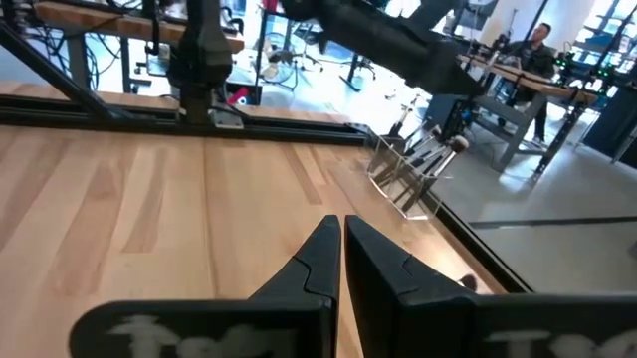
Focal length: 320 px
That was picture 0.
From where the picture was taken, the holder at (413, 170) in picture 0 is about 0.51 meters away.
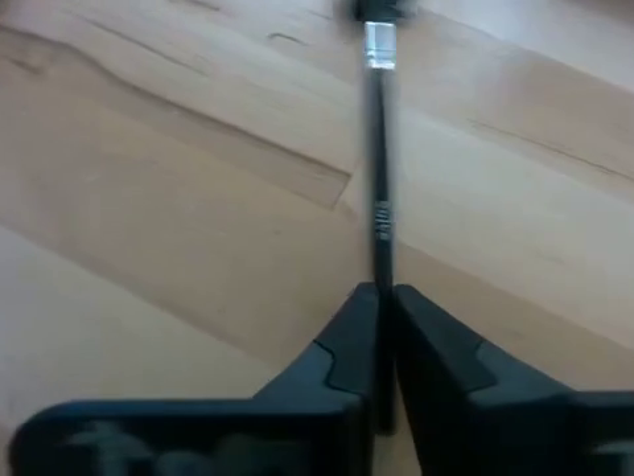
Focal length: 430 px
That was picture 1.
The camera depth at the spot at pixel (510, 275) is 0.11 meters.
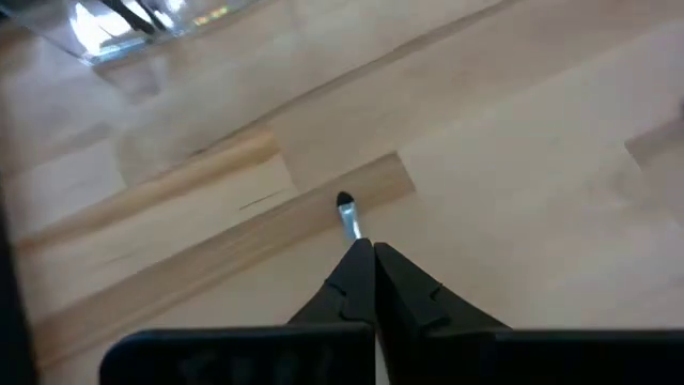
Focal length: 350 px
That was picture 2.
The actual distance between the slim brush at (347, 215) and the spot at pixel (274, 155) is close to 0.05 meters.
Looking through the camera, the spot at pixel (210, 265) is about 0.17 meters away.
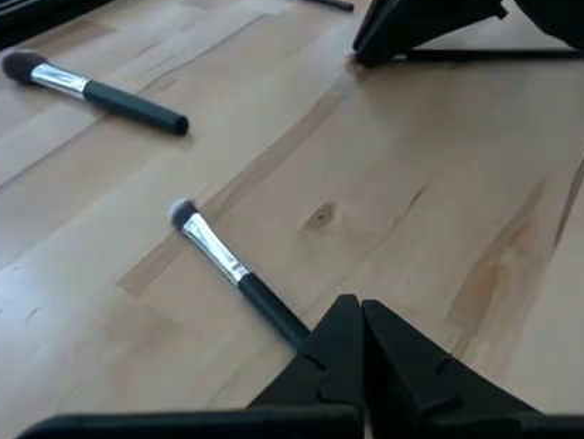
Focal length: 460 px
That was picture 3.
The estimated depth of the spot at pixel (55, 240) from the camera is 0.19 meters.
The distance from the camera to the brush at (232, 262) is 0.17 meters.
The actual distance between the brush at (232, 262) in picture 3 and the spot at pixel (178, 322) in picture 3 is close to 0.03 meters.
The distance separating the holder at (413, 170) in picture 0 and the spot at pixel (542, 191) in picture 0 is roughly 2.98 meters.
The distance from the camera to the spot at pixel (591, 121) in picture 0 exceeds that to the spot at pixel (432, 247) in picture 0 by 3.62 meters.
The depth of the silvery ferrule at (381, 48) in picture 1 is 0.13 meters.
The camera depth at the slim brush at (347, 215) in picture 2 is 0.16 meters.
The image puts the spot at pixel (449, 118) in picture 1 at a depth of 0.12 meters.
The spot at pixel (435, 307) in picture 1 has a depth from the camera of 0.09 meters.
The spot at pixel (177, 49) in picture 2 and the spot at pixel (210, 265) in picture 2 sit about 0.12 meters from each other.
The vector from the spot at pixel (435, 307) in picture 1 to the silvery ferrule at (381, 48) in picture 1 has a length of 0.08 meters.
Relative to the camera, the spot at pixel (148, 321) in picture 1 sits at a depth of 0.10 meters.
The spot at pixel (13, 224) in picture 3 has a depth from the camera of 0.20 meters.
